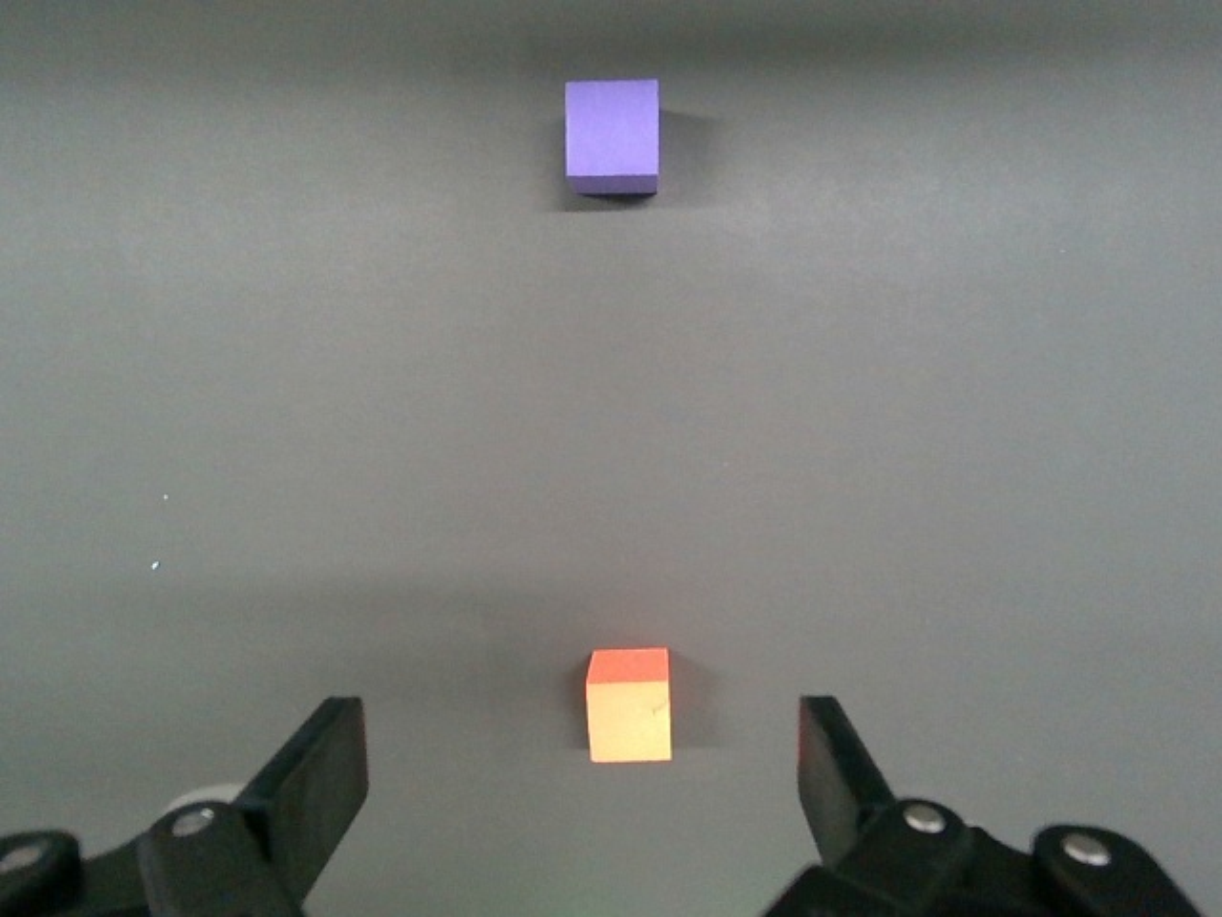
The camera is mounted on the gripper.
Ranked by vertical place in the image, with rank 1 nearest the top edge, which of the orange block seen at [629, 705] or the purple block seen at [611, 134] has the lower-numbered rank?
the purple block
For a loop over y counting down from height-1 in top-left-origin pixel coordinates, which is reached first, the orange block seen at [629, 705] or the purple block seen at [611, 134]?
the orange block
